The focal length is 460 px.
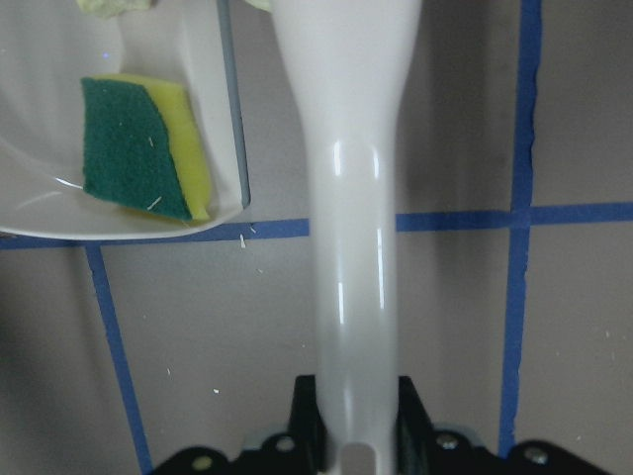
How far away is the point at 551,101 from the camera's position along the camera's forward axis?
214 millimetres

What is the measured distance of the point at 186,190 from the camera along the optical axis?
219 millimetres

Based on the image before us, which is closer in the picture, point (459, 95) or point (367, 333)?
point (367, 333)

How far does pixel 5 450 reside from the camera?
13.11 inches

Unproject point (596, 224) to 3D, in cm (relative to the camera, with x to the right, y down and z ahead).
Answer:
(14.0, -0.8, 22.9)

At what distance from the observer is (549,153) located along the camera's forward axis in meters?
0.22

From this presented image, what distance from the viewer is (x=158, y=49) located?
226 mm

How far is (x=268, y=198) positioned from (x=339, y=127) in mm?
136

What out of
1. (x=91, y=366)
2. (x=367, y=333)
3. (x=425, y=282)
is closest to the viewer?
(x=367, y=333)

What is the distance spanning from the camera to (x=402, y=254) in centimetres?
24.7

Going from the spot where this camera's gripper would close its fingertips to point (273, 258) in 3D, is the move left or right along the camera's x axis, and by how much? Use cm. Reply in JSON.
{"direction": "left", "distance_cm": 3.7}

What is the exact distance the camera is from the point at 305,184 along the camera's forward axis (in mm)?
242

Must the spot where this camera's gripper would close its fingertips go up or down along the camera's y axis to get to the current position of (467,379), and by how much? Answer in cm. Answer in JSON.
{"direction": "down", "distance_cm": 2.4}

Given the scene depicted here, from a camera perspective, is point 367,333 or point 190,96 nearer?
point 367,333

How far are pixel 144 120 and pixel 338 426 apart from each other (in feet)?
0.52

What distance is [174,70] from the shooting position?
22.8cm

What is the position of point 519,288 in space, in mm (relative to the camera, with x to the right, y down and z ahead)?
(108, 26, 245)

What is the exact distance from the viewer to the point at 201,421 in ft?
0.99

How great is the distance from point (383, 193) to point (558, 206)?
15.2 centimetres

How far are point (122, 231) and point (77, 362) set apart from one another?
13.1 centimetres

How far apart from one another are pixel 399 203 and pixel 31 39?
0.21 meters

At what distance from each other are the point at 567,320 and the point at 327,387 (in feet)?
0.58

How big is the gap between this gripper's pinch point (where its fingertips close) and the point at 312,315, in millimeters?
107

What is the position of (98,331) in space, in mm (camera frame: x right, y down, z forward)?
(-138, 58, 288)

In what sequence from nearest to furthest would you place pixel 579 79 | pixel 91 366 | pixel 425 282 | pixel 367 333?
pixel 367 333, pixel 579 79, pixel 425 282, pixel 91 366

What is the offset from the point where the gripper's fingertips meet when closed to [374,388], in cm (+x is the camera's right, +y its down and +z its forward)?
(0.3, -1.7, -3.5)

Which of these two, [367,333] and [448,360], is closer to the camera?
[367,333]
